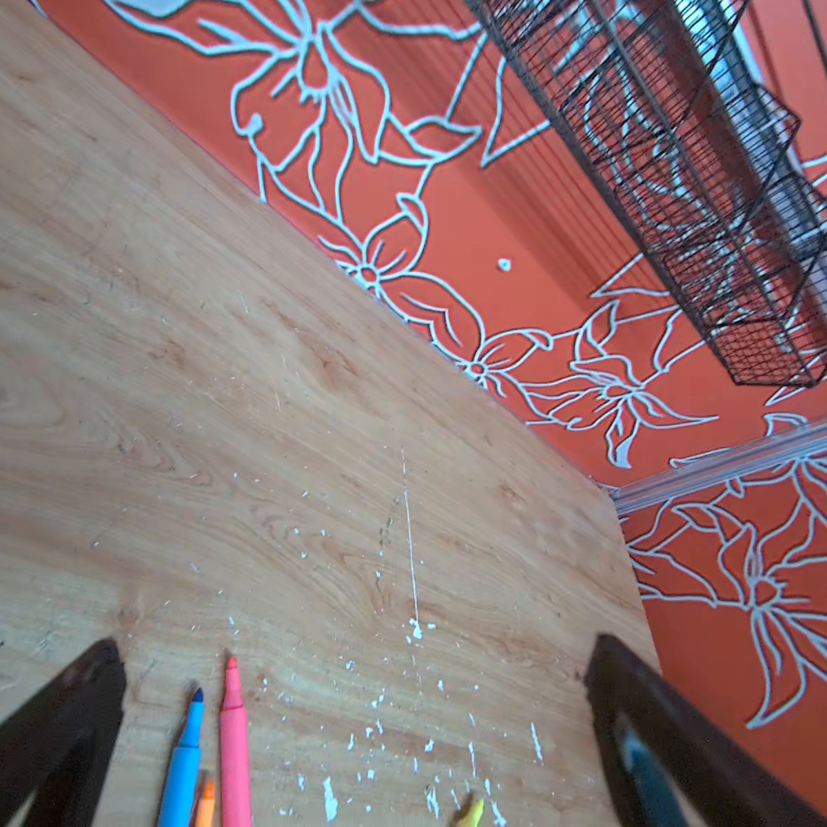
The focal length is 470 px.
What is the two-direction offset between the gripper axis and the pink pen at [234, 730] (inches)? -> Left 2.5 in / down 7.3 in.
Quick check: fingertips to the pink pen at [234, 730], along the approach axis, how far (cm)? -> About 9.5 cm.
